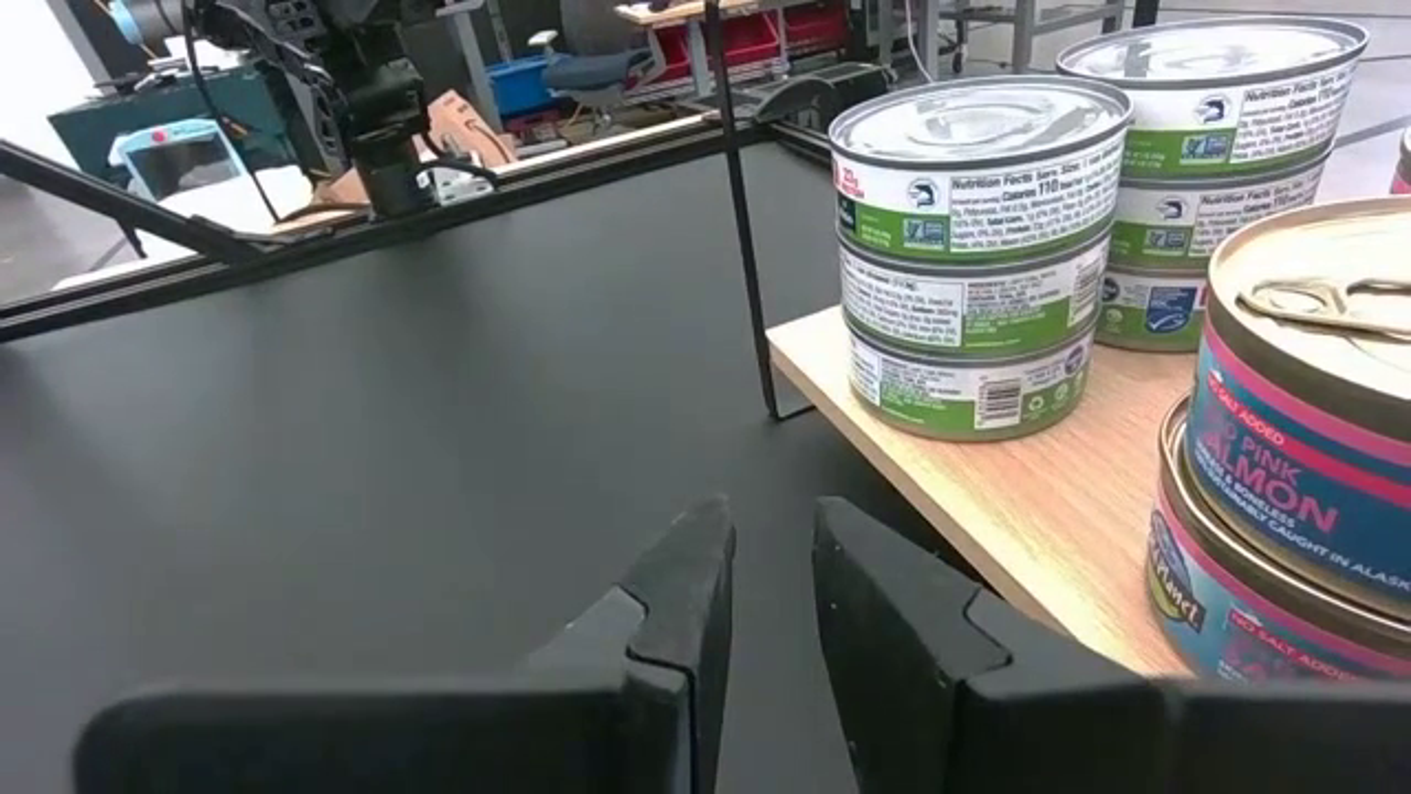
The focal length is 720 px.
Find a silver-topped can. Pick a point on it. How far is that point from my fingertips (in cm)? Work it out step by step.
Where the fingertips would meet: at (777, 521), depth ≈ 10.9 cm
Silver-topped can: at (977, 162), depth ≈ 18.5 cm
Forward = object depth − fingertip depth = 18.5 − 10.9 = 7.6 cm
Right of the fingertips ≈ 6.0 cm
Down from the fingertips ≈ -8.0 cm
Straight-line distance = √(forward² + right² + down²) = √(7.6² + 6.0² + (-8.0)²) = 12.6 cm
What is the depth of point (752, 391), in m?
0.36
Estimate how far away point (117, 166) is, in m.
1.93
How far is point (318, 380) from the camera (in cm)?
44.4
